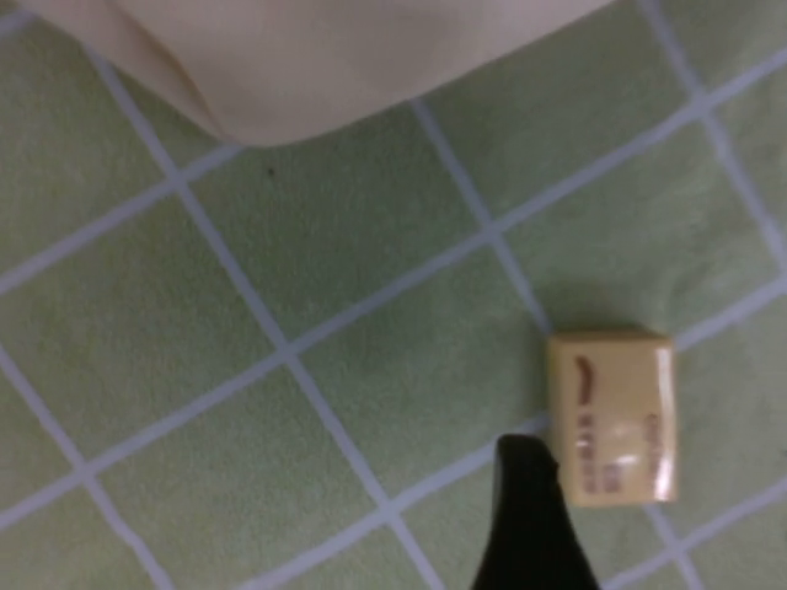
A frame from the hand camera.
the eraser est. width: 2.4 cm.
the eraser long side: 3.6 cm.
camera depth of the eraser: 15.1 cm.
